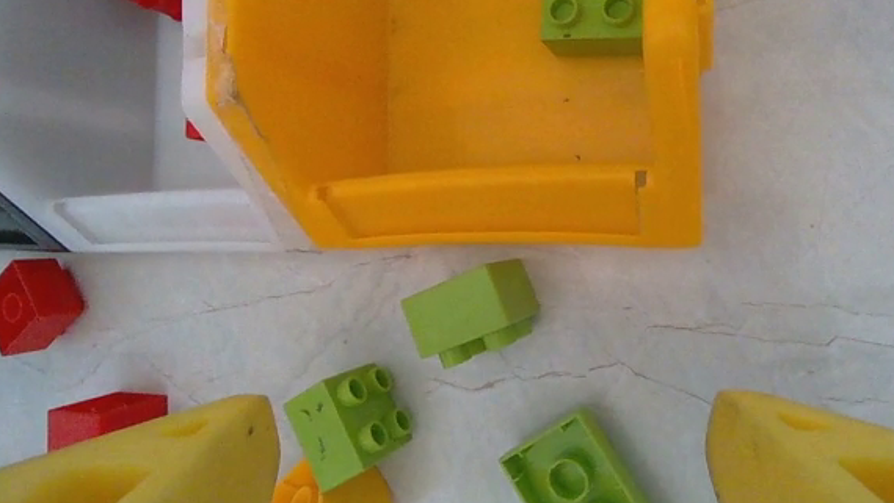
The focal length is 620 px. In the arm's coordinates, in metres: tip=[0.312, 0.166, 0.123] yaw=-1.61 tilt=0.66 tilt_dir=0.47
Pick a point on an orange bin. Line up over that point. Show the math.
Orange bin: pixel (504, 201)
Where the gripper would land: (615, 337)
Offset right in the picture ≈ -0.022 m
Offset up in the picture ≈ 0.041 m
Picture right, in the arm's axes = (cos(yaw), sin(yaw)) = (cos(-1.61), sin(-1.61)) = (-0.039, -0.999)
Picture up, in the arm's axes = (-sin(yaw), cos(yaw)) = (0.999, -0.039)
Move = offset right · picture right + offset up · picture up = -0.022 · (-0.039, -0.999) + 0.041 · (0.999, -0.039) = (0.042, 0.020) m
Target = tip + move = (0.312, 0.166) + (0.042, 0.020) = (0.354, 0.186) m
Length of the move = √(0.042² + 0.020²) = 0.047 m
Lined up to begin with (within 0.02 m)? 0.047 ≥ 0.02, so no
